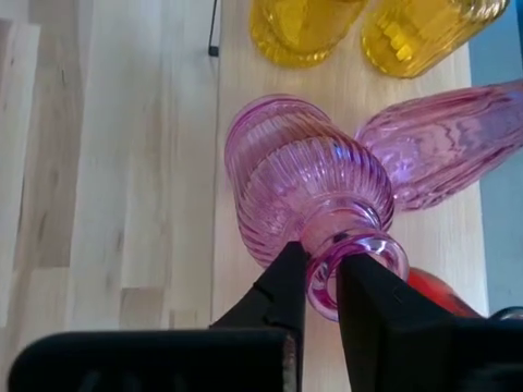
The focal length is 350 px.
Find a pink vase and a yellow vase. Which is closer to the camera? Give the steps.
Pink vase: at (308, 180), depth ≈ 11.7 cm
Yellow vase: at (299, 27), depth ≈ 19.8 cm
Depths: 11.7 < 19.8
Answer: pink vase
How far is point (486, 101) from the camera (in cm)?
15.6
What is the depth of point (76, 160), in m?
0.329
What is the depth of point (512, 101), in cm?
14.2
